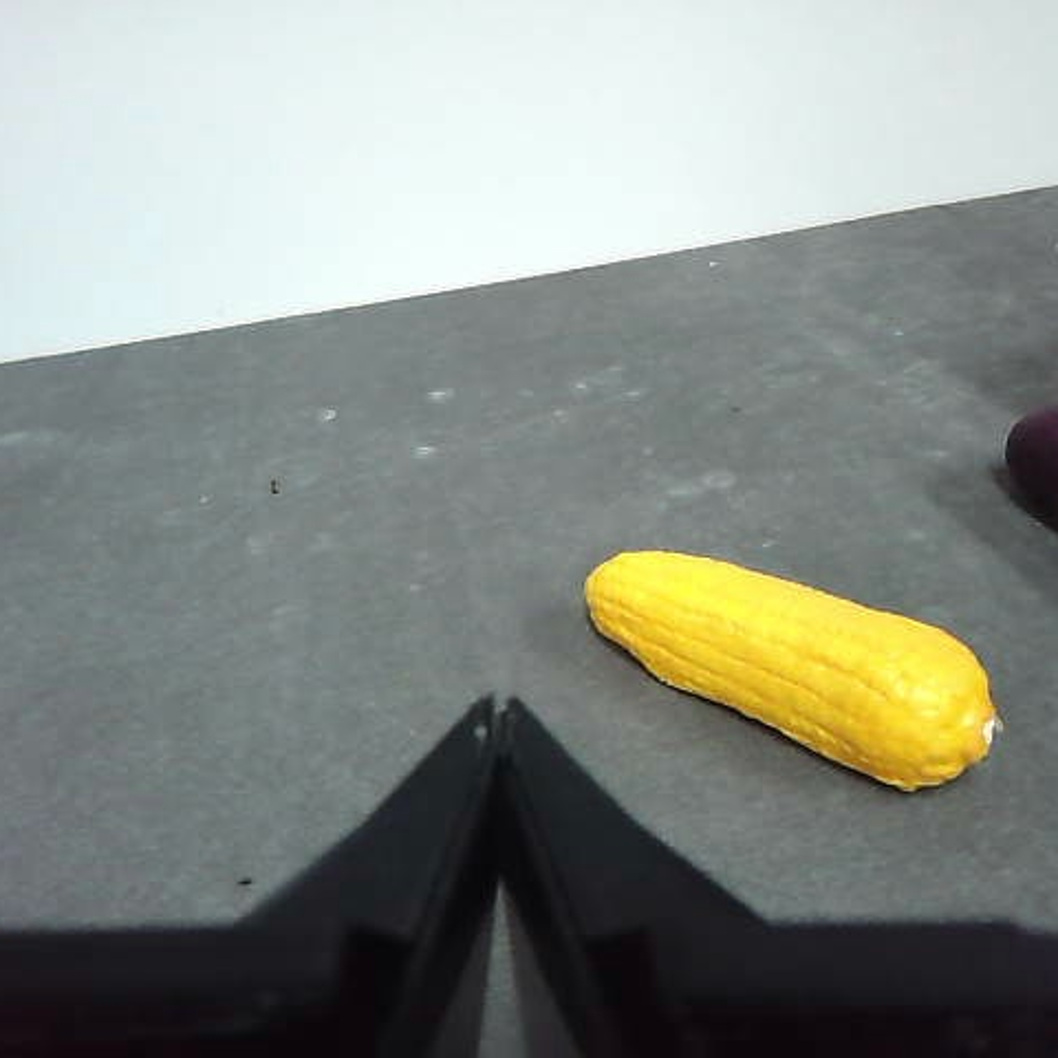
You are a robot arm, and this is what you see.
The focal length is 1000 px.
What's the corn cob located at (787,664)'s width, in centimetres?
4.3
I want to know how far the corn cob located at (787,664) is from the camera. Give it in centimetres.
28.7
